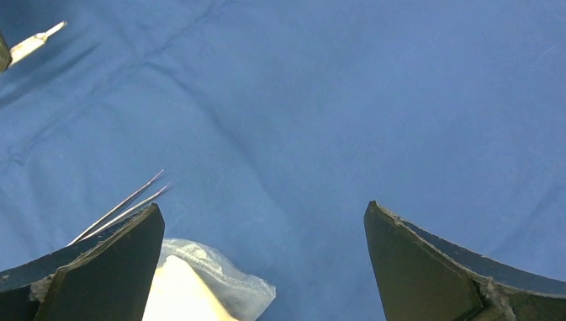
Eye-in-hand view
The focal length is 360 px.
Query: How far into the scene is pixel [554, 105], counting from the camera?
A: 59.5 cm B: 36.5 cm
Result: B: 36.5 cm
Query: Can you measure pixel [553, 249] to pixel [409, 200]?
A: 14.4 cm B: 31.1 cm C: 3.1 cm D: 6.7 cm
Result: A: 14.4 cm
Query: For this image, determine the depth of pixel [553, 249].
A: 69.5 cm B: 33.6 cm C: 143.7 cm D: 16.2 cm
Result: B: 33.6 cm
Query: Where along the depth axis is pixel [271, 248], counting from the camera?
A: 16.8 cm B: 5.6 cm C: 9.7 cm D: 29.0 cm
Result: D: 29.0 cm
